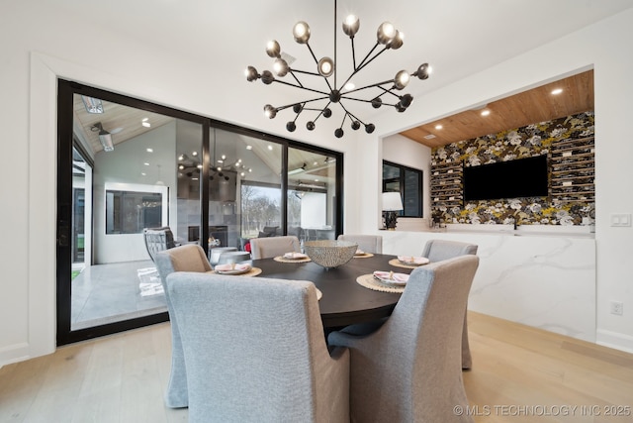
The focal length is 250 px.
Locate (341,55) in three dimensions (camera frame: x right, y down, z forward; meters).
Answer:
(0.26, -1.60, 2.55)

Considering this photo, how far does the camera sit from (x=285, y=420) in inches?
28.7

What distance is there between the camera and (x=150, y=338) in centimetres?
217

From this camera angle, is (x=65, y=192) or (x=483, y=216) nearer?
(x=65, y=192)

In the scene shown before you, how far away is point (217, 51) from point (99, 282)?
2585mm

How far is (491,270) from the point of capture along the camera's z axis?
274 cm

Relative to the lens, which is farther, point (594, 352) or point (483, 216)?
point (483, 216)

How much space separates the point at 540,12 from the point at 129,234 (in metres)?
4.13

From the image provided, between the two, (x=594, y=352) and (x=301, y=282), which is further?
(x=594, y=352)

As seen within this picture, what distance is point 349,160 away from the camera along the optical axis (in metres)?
4.21

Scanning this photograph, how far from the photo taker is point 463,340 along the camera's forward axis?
176 centimetres

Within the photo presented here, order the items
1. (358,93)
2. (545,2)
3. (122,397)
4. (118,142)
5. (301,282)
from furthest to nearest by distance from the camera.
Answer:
(358,93), (118,142), (545,2), (122,397), (301,282)

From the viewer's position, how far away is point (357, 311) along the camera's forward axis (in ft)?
3.18

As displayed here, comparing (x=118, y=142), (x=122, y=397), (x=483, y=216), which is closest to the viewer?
(x=122, y=397)

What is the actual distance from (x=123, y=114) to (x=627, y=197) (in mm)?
4431

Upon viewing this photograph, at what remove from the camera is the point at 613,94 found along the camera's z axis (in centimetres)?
204

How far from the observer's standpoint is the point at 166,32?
7.39 ft

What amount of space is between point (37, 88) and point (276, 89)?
222 cm

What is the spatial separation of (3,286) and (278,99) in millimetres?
3110

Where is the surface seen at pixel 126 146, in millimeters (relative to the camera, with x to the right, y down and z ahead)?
(-1869, -641, 2436)

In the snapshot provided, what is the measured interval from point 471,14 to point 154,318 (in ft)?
12.8

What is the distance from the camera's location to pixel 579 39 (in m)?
2.21

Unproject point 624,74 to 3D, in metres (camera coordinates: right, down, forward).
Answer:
(2.49, -1.10, 2.01)
